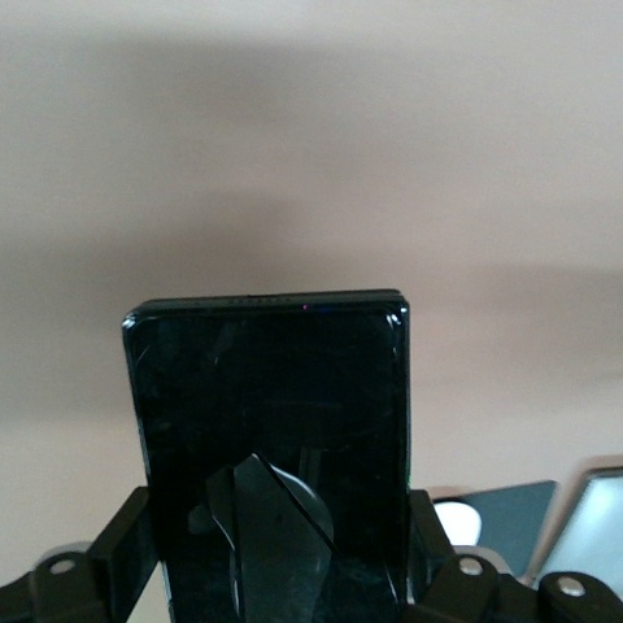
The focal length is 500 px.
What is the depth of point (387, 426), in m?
0.129
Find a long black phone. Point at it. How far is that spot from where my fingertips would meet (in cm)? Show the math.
Where the fingertips would meet: pixel (281, 507), depth: about 16.4 cm
Long black phone: pixel (273, 399), depth: about 12.9 cm
Ahead = object depth - fingertip depth = 12.9 - 16.4 = -3.5 cm
Right of the fingertips: about 0.0 cm
Down from the fingertips: about -4.1 cm
Straight-line distance = sqrt(ahead^2 + right^2 + down^2) = sqrt((-3.5)^2 + 0.0^2 + (-4.1)^2) = 5.4 cm
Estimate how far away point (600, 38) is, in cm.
25.1
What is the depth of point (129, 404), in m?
0.332
